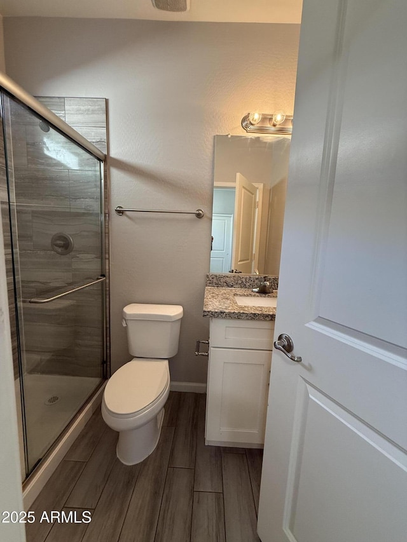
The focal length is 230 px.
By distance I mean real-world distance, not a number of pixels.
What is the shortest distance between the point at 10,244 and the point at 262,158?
1.59m

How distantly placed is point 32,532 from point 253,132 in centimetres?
242

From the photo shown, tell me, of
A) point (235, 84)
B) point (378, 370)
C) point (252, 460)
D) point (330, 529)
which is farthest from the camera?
point (235, 84)

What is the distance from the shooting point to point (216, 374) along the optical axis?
1300 mm

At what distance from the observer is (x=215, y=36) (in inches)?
61.4

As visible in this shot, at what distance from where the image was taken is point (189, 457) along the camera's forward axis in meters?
1.34

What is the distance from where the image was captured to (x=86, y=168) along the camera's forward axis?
1.61 meters

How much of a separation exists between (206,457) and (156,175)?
186 cm

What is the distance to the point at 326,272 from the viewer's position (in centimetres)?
66

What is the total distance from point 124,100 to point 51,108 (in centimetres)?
52

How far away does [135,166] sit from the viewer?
171 cm

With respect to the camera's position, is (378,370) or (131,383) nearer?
(378,370)

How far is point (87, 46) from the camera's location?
1.59m

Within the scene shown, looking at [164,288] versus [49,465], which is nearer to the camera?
[49,465]

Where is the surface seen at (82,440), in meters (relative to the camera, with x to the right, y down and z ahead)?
(-0.75, 1.05, 1.44)

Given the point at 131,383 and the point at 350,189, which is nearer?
the point at 350,189

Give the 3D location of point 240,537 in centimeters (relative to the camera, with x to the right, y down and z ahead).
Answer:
(16, 114, 100)

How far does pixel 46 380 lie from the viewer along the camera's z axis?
1440 mm

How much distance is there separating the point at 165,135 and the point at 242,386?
5.68 ft

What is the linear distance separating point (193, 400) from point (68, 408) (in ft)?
2.83

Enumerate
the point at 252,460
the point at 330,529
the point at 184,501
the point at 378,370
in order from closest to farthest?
1. the point at 378,370
2. the point at 330,529
3. the point at 184,501
4. the point at 252,460

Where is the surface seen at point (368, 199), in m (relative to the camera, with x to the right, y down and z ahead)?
(0.39, -0.17, 0.55)

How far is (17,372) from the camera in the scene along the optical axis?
121cm
